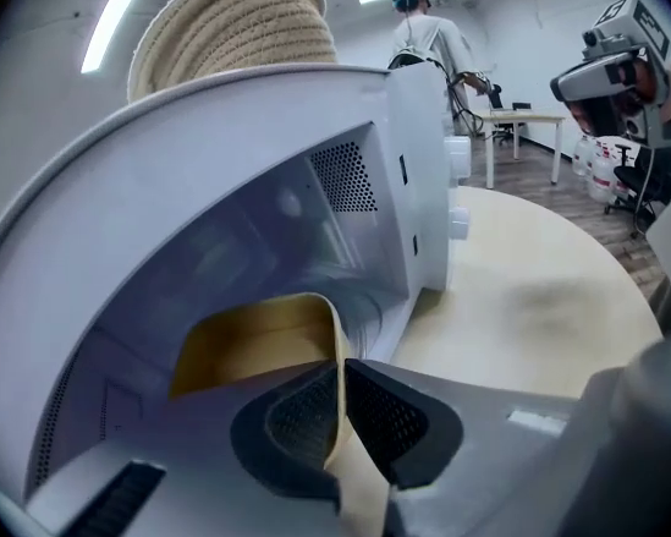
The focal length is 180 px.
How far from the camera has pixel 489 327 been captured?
182 millimetres

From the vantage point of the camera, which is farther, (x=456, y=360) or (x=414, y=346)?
(x=414, y=346)

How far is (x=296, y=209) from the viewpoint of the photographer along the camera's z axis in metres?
0.211

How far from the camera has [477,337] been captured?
18.1cm

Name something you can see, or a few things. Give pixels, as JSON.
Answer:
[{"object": "yellow food container", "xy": [259, 344]}]

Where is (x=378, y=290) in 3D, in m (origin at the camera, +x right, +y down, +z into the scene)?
(0.053, 0.027, 0.223)

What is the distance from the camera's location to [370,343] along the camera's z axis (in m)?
0.184

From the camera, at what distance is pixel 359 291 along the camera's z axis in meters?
0.233

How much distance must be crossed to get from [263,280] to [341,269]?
16.5 centimetres

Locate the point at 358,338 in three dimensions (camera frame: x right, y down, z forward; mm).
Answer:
(25, 76, 192)

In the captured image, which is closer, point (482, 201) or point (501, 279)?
point (501, 279)

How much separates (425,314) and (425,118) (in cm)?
22.2

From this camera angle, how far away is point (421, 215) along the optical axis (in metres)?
0.170

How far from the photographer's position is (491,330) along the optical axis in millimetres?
177

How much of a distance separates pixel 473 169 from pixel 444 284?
2.887 meters

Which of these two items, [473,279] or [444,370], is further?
[473,279]

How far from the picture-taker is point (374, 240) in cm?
17.1

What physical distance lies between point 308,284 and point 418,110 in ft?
0.806
